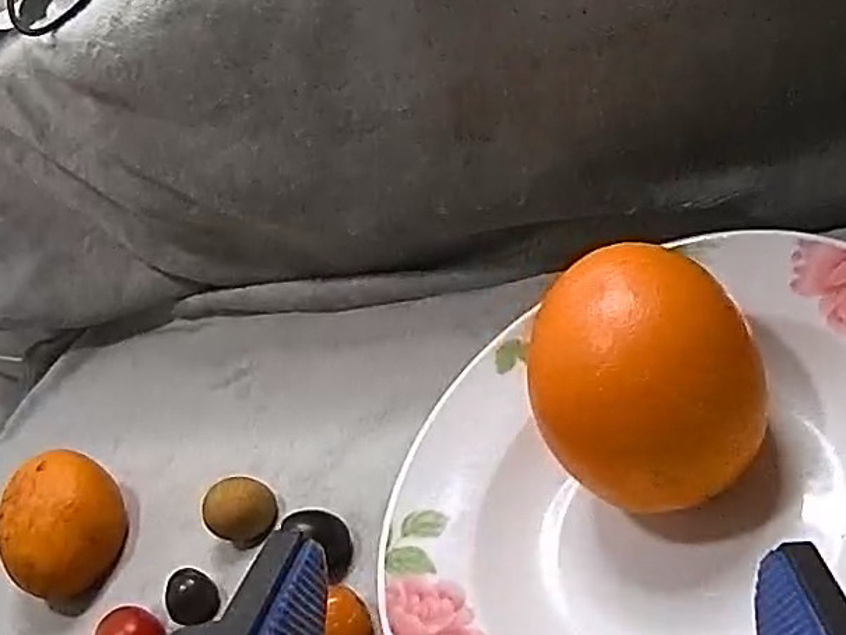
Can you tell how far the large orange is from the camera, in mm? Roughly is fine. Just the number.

218

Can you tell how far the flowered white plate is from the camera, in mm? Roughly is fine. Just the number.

233

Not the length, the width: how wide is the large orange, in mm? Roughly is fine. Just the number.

65

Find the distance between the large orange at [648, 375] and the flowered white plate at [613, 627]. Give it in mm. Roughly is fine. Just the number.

74

